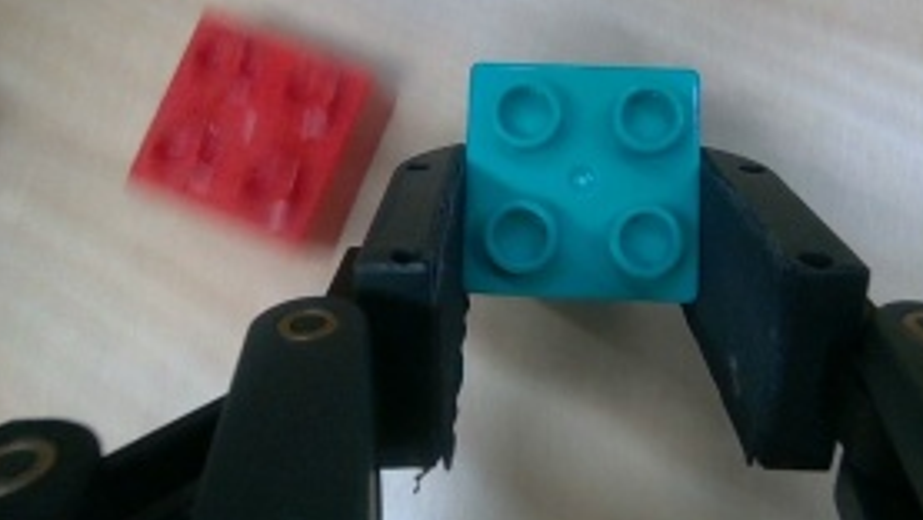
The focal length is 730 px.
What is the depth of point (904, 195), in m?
0.13
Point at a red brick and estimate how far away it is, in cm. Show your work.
Position in the image: (258, 141)
Opposite edges: (228, 218), (303, 40)
Size in pixels = sqrt((303 - 228)^2 + (218 - 40)^2) = 193 px
Physical size ≈ 3.1 cm
Depth = focal length * physical size / size in pixels = 730 * 3.1 / 193 = 11.7 cm
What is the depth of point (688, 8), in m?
0.14
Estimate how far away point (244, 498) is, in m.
0.05
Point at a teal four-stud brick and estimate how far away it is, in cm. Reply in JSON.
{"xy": [584, 181], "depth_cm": 9.6}
